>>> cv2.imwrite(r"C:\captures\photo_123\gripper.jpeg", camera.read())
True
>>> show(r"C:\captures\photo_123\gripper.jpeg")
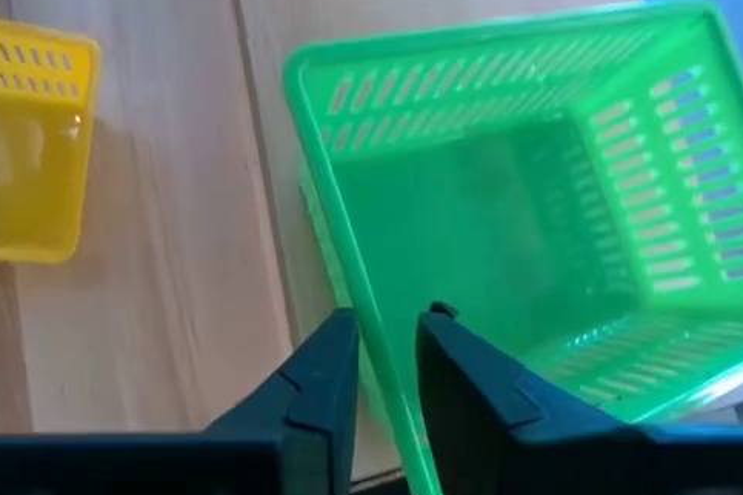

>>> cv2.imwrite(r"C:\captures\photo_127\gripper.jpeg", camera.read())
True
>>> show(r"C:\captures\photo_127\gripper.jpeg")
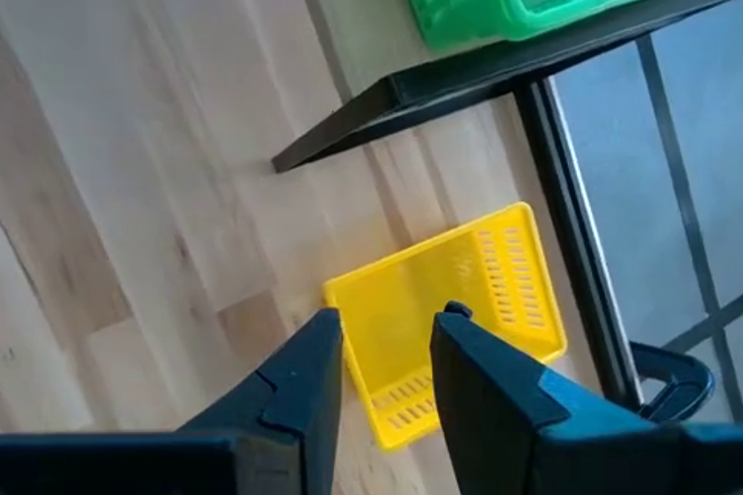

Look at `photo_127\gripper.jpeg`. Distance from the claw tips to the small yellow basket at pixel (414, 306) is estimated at ten inches.
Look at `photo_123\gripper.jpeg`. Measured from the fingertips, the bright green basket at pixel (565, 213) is eleven inches away.
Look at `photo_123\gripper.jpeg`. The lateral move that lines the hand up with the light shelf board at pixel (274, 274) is two inches to the left.
